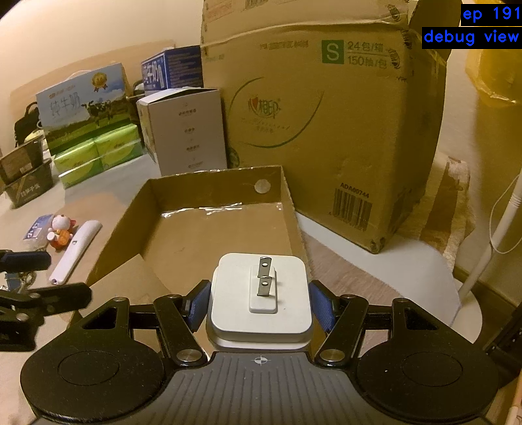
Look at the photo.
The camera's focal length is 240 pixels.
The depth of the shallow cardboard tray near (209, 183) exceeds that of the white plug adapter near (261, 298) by 24.9 cm.
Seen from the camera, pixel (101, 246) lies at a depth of 32.8 cm.
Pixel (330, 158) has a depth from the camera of 28.1 cm.
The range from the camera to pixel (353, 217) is 29.4 cm.
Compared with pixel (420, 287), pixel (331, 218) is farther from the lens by 8.3 cm.
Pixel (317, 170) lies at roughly 30.6 cm from the camera.
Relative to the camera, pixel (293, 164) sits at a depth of 33.4 cm.
